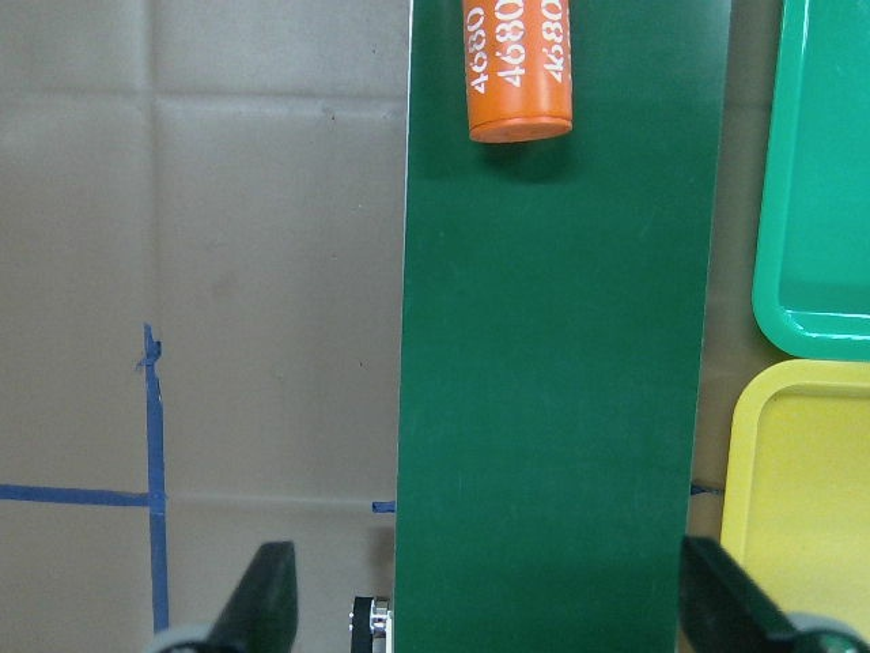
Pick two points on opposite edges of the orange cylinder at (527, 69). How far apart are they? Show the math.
Physical size ≈ 4.4 cm
Opposite edges: (466, 72), (570, 68)
Size in the image = √((570 − 466)² + (72 − 68)²) = 104 px
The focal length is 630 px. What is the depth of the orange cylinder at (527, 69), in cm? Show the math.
Depth = focal length × physical size ÷ size in the image = 630 × 4.4 ÷ 104 = 26.7 cm
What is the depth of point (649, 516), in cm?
32.1
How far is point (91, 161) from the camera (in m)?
0.378
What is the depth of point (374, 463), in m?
0.397
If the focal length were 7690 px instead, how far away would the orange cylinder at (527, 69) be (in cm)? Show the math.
Depth = focal length × physical size ÷ size in the image = 7690 × 4.4 ÷ 104 = 325.3 cm
